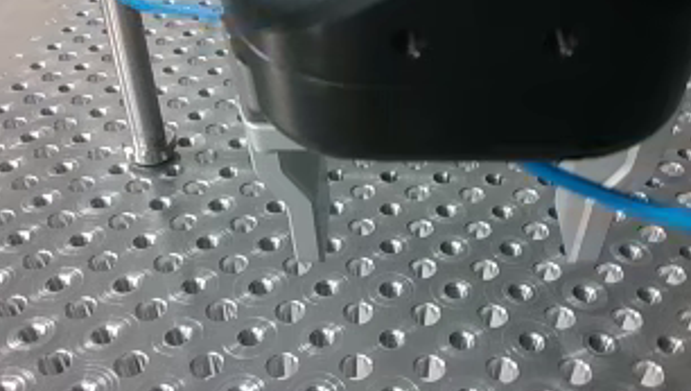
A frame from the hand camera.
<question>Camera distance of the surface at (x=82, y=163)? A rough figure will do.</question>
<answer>264 mm</answer>
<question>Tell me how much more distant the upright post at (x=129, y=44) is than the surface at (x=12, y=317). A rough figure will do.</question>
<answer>35 mm</answer>
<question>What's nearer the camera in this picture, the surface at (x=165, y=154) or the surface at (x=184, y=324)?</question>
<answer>the surface at (x=184, y=324)</answer>
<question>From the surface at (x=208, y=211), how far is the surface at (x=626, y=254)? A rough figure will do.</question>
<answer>143 mm</answer>
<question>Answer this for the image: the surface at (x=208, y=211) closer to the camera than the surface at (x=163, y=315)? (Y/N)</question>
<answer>N</answer>
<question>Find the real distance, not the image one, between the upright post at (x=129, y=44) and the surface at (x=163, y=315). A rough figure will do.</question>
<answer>94 mm</answer>
